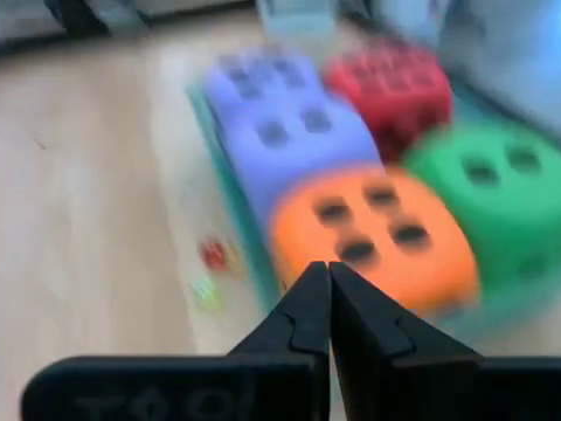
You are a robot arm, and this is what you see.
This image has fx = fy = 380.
What is the direct line distance between pixel (185,165) and pixel (417,358), in mm? Roughly is fine.

323 mm

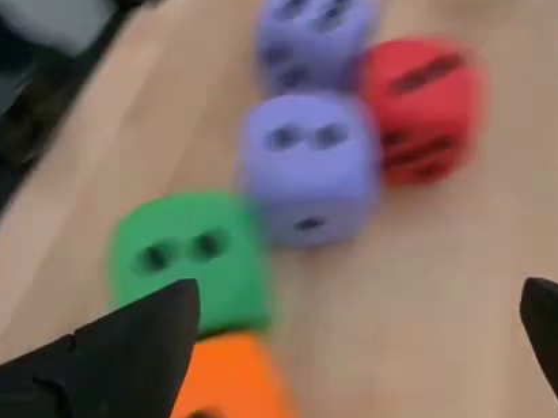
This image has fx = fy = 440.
What is the direct line distance between pixel (484,141) and pixel (98,181), in mm? Roughly is fine.

313 mm

